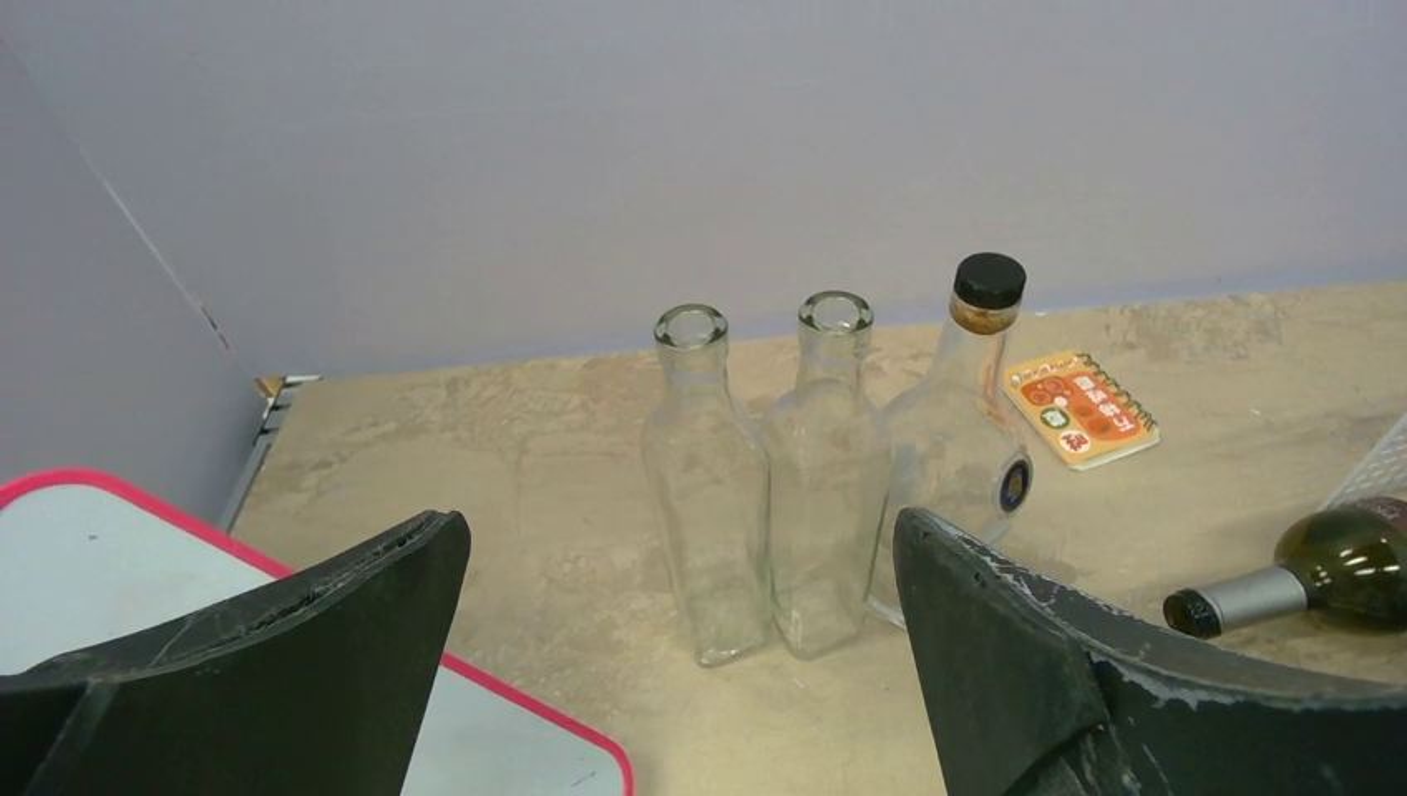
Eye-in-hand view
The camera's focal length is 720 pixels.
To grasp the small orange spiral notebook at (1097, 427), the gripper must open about 0.105 m.
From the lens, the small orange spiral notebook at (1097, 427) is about 0.552 m away.
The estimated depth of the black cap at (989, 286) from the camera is 0.298 m.
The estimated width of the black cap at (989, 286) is 0.028 m.
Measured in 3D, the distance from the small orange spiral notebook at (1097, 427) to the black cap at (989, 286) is 0.321 m.
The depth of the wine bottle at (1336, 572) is 0.396 m.
